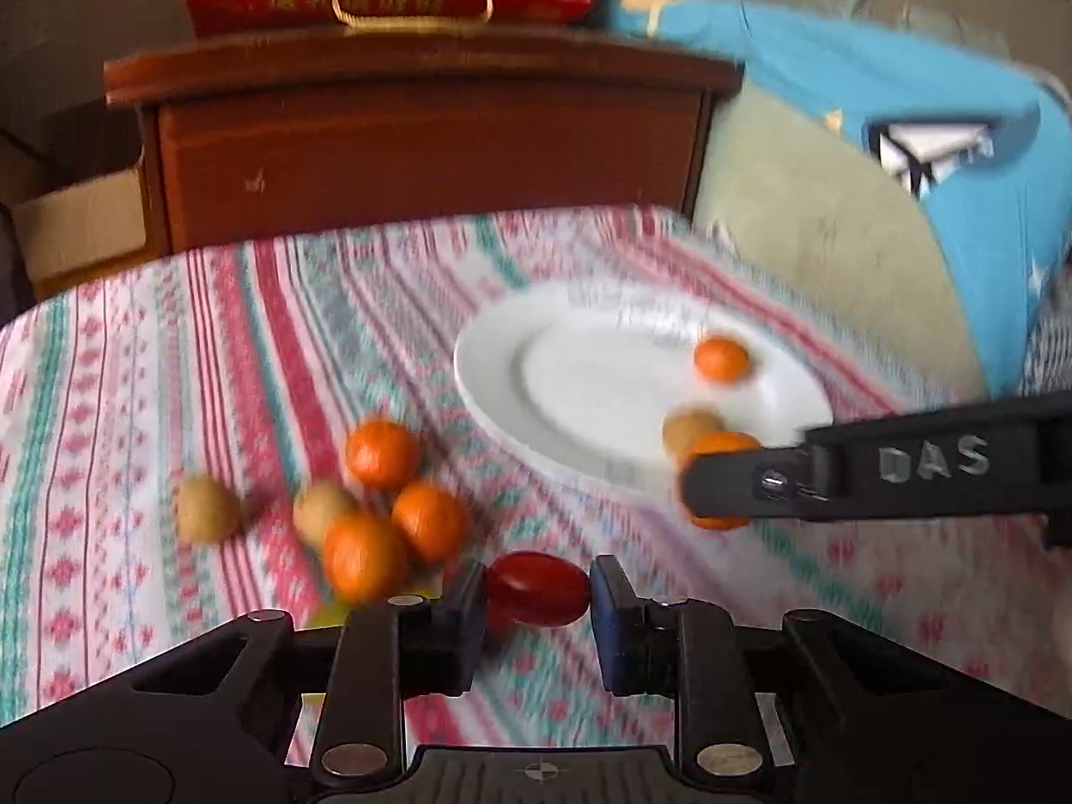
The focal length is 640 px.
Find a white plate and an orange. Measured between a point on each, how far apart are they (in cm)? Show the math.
White plate: pixel (573, 374), depth: about 34.4 cm
Orange: pixel (430, 517), depth: about 22.8 cm
Offset across the image: about 8.2 cm
Depth offset = 34.4 - 22.8 = 11.6 cm
Distance = sqrt(offset across the image^2 + depth offset^2) = sqrt(8.2^2 + 11.6^2) = 14.2 cm
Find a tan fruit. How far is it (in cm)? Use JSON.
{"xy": [206, 506], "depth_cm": 22.1}
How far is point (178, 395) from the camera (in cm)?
30.1
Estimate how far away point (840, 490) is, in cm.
11.4
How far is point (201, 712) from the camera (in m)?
0.063
